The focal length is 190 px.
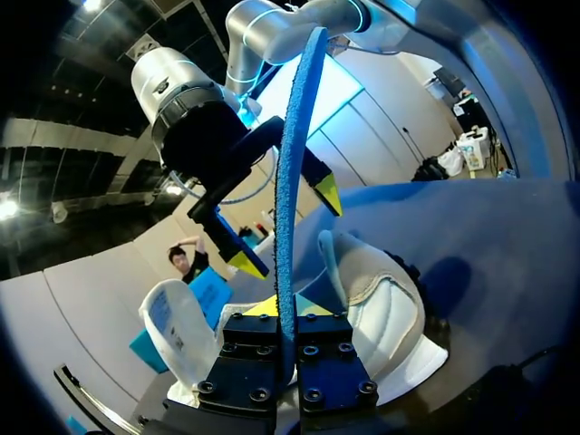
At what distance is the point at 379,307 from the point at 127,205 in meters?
6.806

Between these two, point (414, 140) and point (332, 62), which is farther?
point (414, 140)

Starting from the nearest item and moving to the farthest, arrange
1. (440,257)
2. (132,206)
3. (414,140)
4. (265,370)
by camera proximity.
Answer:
1. (265,370)
2. (440,257)
3. (414,140)
4. (132,206)

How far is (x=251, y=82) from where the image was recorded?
442 millimetres

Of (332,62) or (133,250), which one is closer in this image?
(332,62)

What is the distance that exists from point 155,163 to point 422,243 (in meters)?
5.872

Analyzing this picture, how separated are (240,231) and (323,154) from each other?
1.253m

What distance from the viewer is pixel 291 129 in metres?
0.063

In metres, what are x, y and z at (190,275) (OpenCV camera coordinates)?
(-0.975, 0.529, 1.687)

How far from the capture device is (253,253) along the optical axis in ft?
0.587

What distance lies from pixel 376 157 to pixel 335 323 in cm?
226.5

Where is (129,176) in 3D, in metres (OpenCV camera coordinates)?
(-4.266, -1.227, 3.704)

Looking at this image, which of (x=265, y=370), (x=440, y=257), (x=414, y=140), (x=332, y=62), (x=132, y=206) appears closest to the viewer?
(x=265, y=370)

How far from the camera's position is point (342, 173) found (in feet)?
6.702

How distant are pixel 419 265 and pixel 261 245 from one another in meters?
1.720

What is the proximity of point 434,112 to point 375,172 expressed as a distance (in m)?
1.315

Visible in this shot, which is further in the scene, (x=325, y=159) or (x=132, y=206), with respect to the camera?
(x=132, y=206)

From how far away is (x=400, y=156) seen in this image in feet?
6.329

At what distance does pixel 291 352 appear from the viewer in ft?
0.232

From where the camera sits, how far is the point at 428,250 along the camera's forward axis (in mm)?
183

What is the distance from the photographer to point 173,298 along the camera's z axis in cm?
12.4

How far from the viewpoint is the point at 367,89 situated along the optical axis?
5.787 ft

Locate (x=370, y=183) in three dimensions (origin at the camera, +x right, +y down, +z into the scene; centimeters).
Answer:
(93.9, -44.3, 203.6)
